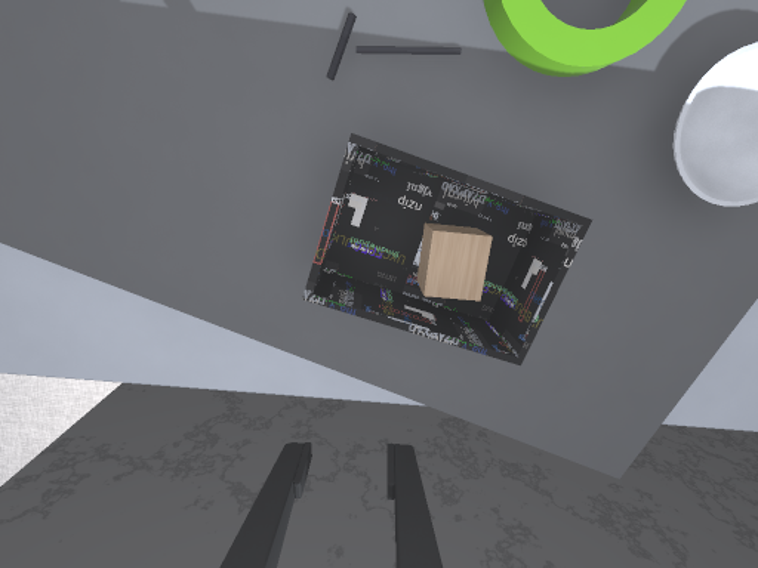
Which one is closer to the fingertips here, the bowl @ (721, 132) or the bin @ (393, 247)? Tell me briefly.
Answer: The bin is the nearer one.
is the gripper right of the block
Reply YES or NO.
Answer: NO.
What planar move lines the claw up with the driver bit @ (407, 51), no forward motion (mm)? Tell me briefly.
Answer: Translate 24 millimeters right and 151 millimeters up.
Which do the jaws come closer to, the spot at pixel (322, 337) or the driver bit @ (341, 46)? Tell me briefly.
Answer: The spot at pixel (322, 337) sits closer.
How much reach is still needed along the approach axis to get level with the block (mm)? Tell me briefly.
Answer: 127 millimeters from the fingertips.
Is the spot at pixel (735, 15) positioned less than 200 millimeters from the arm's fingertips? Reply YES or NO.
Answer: NO.
